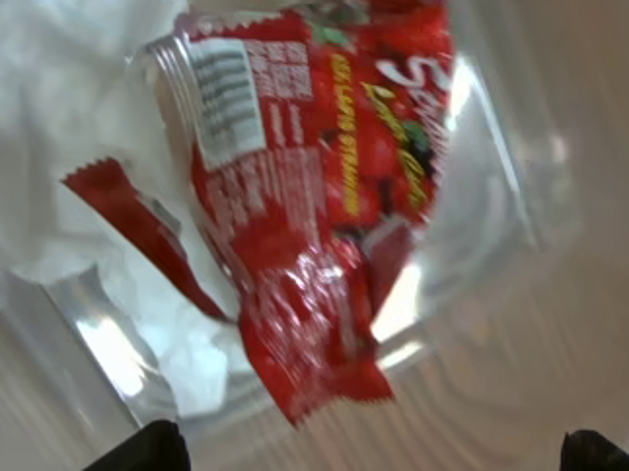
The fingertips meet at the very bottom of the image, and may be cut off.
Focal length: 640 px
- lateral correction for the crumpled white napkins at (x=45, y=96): left
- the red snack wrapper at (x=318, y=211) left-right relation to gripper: left
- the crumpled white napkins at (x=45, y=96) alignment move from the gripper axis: left 84 mm and up 32 mm
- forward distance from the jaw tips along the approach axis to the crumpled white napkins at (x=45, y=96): 89 mm
